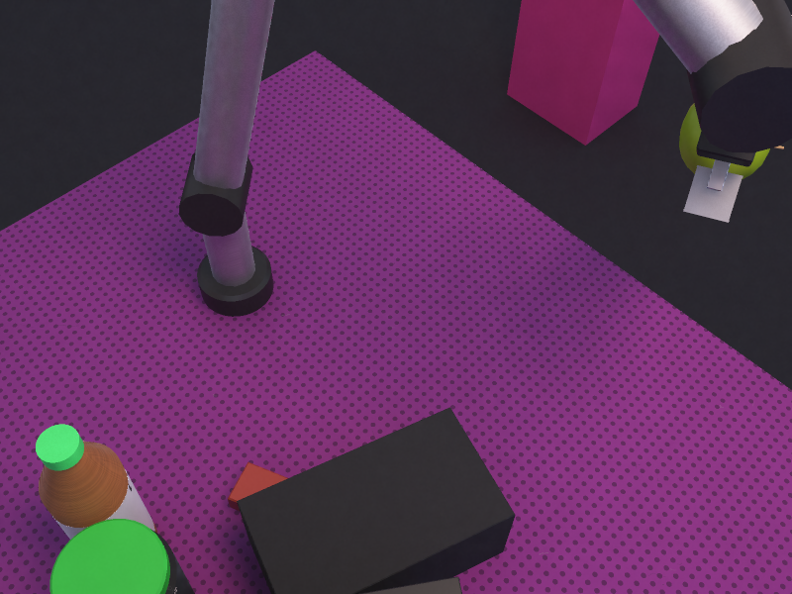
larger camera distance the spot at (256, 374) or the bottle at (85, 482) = spot at (256, 374)
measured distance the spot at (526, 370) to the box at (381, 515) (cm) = 25.4
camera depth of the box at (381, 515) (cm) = 69.8
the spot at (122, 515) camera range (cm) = 67.6
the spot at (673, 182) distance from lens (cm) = 220.1
